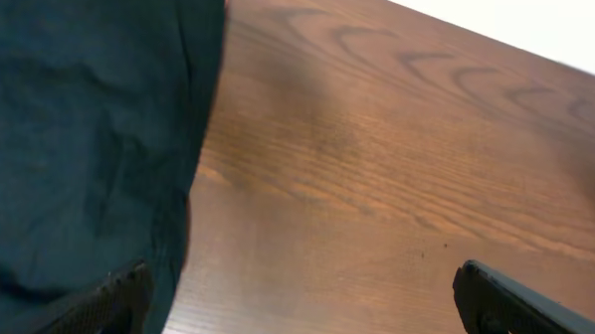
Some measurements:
So which is further, the spot at (154, 192) or the spot at (351, 53)?
Answer: The spot at (351, 53), by depth.
What distance separates the spot at (406, 83) from the camera in cm?
Answer: 47.5 centimeters or so.
Straight-line distance, the spot at (77, 139) to the spot at (351, 53) in cm?
Answer: I get 35.6 centimeters.
Does the camera see the spot at (50, 117) from a shorter distance than the spot at (351, 20)?
Answer: Yes
